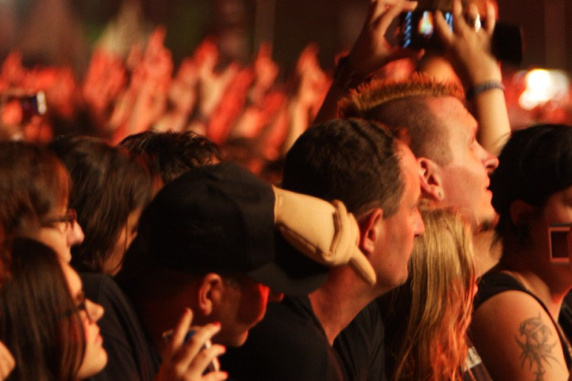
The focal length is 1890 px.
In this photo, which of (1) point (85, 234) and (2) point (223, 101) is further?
(2) point (223, 101)

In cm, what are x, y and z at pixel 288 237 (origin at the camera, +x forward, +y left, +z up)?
(400, -1, -10)

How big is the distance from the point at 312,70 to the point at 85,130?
185 centimetres

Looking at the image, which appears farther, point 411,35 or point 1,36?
point 1,36

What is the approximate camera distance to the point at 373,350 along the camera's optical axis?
4799 millimetres

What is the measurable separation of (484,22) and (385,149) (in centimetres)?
217

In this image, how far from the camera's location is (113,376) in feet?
14.1

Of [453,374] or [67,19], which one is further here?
[67,19]

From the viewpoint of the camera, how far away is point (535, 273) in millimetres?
6009

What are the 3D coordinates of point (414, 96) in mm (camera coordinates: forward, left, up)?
(6500, -442, 322)

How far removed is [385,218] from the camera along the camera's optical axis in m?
4.68

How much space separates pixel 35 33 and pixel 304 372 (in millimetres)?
20328

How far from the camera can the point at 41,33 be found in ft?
78.9

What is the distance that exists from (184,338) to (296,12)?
89.9ft

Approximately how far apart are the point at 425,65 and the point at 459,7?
523 mm

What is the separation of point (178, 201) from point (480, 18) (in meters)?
3.22

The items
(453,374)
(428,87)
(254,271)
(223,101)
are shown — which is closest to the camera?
(254,271)

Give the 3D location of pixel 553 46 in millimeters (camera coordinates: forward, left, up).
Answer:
(31842, -4486, 2420)

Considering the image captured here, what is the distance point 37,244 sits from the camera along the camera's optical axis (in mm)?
4179

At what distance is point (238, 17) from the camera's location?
72.5 feet

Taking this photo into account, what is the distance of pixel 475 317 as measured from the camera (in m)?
5.75

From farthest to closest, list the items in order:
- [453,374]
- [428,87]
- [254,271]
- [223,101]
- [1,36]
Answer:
1. [1,36]
2. [223,101]
3. [428,87]
4. [453,374]
5. [254,271]

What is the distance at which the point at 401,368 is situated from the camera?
5.00m
